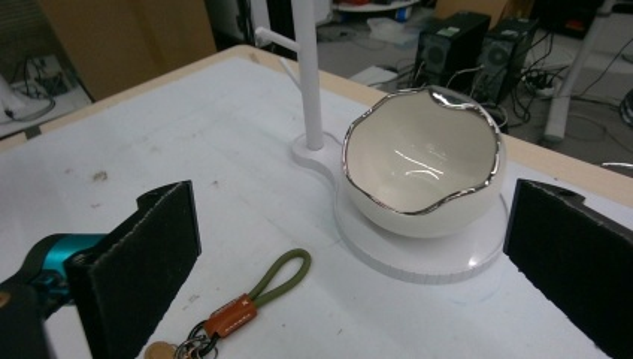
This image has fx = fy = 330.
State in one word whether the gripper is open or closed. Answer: Open
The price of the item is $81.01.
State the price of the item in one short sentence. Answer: The item's price is $81.01.
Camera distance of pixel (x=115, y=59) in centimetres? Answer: About 170.7 cm.
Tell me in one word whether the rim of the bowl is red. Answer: Silver
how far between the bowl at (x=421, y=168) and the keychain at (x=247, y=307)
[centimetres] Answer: About 20.8 cm.
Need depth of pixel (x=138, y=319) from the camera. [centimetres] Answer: About 6.3 cm.
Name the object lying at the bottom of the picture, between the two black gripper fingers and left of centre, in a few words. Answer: A keychain with a green loop
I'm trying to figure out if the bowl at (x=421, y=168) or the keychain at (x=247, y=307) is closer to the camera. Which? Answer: The keychain.
